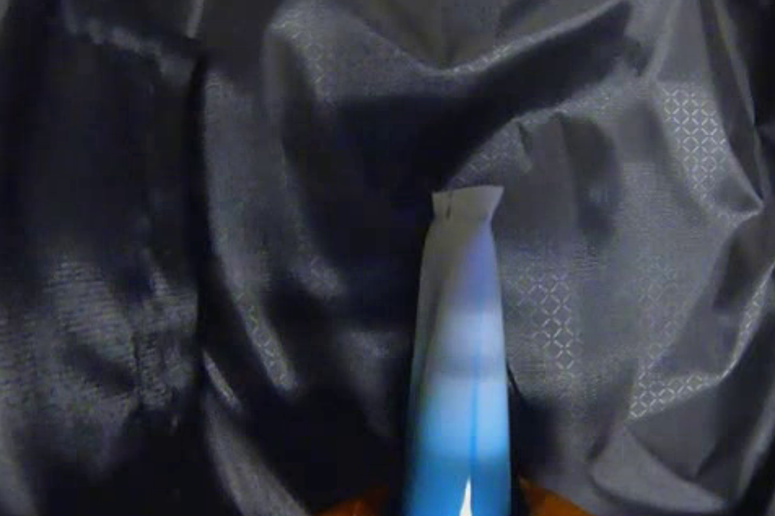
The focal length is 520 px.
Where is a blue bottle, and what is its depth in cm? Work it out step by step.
Position in the image: (456, 505)
Edge pixels: (410, 403), (506, 407)
Size in pixels = sqrt((506 - 410)^2 + (407 - 403)^2) = 96 px
Physical size ≈ 2.2 cm
Depth = focal length * physical size / size in pixels = 520 * 2.2 / 96 = 11.9 cm
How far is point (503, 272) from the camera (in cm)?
14.2
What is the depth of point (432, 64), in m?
0.136
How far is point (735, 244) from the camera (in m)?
0.161
